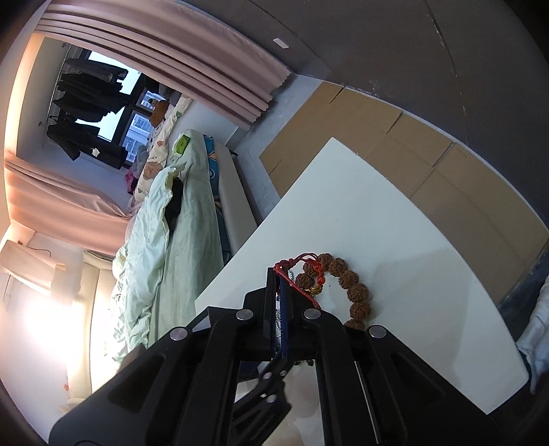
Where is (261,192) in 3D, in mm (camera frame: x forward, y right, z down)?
(1243, -82, -158)

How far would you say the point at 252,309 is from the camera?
0.090 metres

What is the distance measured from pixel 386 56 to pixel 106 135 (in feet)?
9.891

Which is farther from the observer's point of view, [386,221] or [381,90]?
[381,90]

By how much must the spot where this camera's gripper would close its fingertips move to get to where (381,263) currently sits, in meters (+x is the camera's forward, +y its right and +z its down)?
(0.049, 0.099, 0.005)

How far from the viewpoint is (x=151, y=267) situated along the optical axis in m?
0.741

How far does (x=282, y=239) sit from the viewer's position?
0.297 m

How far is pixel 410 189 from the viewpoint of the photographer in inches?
22.71

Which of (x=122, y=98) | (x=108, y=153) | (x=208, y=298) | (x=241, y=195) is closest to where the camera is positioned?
(x=208, y=298)

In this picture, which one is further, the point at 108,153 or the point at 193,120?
the point at 108,153

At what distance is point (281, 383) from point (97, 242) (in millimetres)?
2641

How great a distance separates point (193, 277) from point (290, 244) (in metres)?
0.369

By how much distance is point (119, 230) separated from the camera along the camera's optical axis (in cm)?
182.9

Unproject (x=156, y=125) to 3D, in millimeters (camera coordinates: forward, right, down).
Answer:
(1914, -1321, -1055)

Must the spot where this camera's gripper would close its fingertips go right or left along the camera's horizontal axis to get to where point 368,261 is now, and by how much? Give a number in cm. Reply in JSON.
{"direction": "right", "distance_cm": 9.0}

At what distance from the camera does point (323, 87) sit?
1.102 metres

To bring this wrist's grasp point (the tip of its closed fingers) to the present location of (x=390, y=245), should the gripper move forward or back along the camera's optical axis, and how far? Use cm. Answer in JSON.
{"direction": "forward", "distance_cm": 4.7}

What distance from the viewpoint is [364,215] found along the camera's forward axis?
207mm

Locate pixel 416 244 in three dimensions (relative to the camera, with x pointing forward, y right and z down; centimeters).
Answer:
(15.5, 12.5, 2.2)

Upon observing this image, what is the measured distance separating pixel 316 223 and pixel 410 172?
546 millimetres

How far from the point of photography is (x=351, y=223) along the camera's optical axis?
0.714ft

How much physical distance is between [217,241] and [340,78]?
39.57 inches

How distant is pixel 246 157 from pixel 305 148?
63.5 centimetres

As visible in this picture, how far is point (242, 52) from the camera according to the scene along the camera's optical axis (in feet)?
3.753

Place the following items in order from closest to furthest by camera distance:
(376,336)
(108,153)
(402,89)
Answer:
(376,336), (402,89), (108,153)

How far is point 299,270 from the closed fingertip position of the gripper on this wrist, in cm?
13.0

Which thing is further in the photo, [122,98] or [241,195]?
[122,98]
